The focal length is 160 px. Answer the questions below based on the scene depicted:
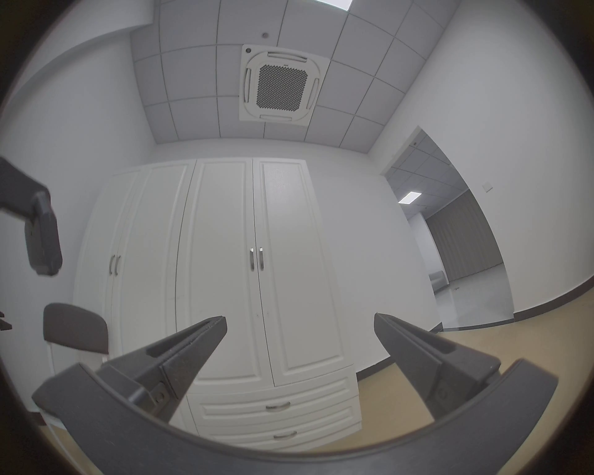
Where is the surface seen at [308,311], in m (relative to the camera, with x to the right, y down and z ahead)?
(0.052, 0.347, 0.717)

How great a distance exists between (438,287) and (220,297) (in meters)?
5.892

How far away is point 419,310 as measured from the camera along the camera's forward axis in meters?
1.454

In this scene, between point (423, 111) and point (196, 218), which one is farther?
point (423, 111)

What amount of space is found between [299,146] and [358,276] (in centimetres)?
187.6

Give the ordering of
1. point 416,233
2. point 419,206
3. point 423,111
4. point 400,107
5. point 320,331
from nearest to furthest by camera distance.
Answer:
1. point 320,331
2. point 423,111
3. point 400,107
4. point 419,206
5. point 416,233

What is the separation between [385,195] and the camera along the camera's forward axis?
6.818 ft

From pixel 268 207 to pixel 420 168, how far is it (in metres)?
3.844

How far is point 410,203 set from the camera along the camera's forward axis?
438.7 centimetres

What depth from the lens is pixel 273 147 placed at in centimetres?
196.7

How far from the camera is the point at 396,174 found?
10.018 feet

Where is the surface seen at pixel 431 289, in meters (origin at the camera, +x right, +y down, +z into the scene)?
(1.674, 0.640, 1.591)

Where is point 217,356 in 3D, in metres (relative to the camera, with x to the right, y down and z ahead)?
(-0.340, 0.505, 0.541)

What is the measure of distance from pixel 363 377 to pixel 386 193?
2.269 meters

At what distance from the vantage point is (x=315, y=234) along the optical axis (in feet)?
2.944

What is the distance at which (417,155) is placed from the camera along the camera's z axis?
8.374 ft

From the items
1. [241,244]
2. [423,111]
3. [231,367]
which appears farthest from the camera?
[423,111]

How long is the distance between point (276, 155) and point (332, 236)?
1.221 metres

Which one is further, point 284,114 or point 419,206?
point 419,206

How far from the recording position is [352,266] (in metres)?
1.463

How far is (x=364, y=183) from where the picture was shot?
2060 millimetres

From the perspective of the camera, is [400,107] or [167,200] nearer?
[167,200]

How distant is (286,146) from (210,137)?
1060 millimetres
